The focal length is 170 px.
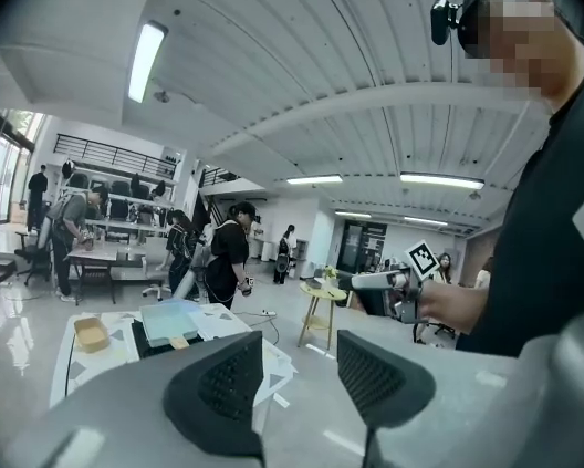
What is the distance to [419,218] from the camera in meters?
3.75

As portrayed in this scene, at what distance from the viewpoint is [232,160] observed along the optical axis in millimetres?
3795

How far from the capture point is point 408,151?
6.705 ft

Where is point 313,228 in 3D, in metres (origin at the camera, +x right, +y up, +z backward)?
(0.596, 0.158, -4.608)

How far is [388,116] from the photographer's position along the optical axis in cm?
158.7

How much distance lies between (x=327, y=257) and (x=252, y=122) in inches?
157.20

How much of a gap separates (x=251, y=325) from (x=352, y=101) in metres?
2.90

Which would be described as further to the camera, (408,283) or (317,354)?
(317,354)

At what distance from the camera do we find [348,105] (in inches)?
57.54

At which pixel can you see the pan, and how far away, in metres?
(169,320), 0.470 metres

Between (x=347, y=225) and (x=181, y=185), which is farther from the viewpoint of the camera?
(x=347, y=225)

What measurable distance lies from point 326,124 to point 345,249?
11.506 feet

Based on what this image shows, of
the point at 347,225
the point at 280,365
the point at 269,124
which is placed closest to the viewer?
the point at 280,365

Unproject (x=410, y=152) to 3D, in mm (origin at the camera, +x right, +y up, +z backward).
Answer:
(1729, 1251, -2053)

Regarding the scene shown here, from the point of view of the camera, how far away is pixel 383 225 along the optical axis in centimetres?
440.4

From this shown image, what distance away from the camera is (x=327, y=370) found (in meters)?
1.38

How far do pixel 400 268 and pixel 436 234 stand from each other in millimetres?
5655

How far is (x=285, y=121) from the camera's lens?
196.9 cm
